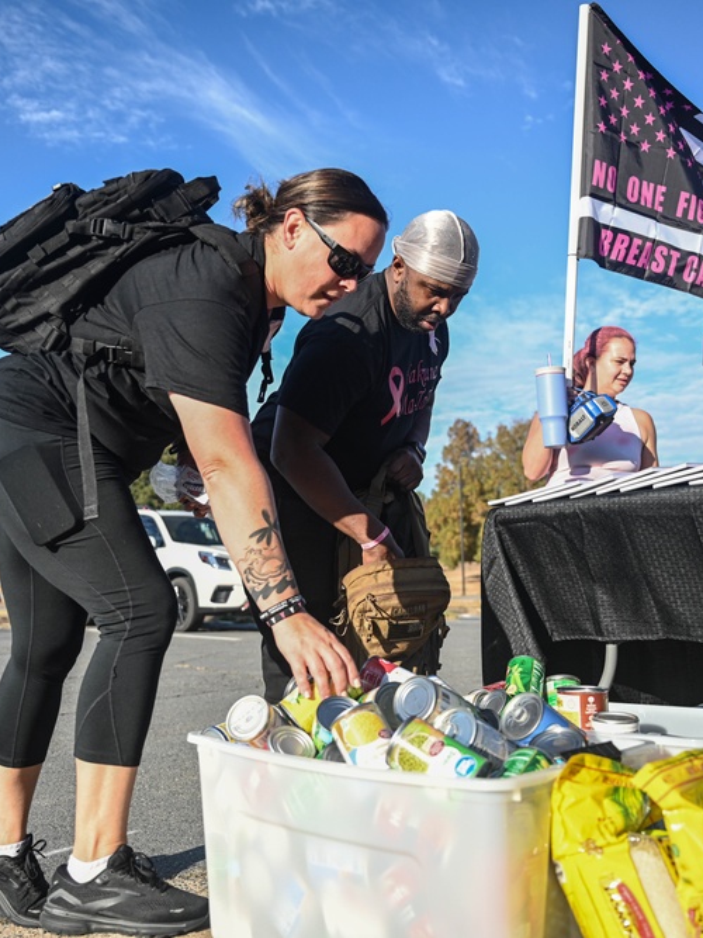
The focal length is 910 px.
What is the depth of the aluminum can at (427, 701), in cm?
159.8
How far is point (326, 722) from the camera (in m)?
1.64
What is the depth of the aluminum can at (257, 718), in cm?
162.7
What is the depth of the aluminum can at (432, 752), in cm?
138.5
